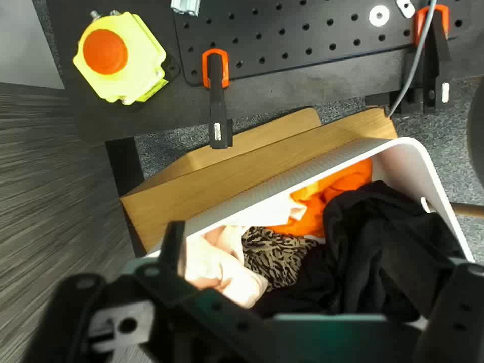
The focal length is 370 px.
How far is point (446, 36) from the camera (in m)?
0.376
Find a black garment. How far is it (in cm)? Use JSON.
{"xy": [373, 217], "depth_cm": 47.9}
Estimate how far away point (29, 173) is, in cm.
66.4
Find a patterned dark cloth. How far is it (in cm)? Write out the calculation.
Pixel: (274, 251)
Endpoints: (268, 291), (282, 235)
Size in pixels = √((282 − 268)² + (291 − 235)²) = 58 px
True size ≈ 8.8 cm
Depth = focal length × true size / size in pixels = 370 × 8.8 / 58 = 56.1 cm
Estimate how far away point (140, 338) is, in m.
0.115
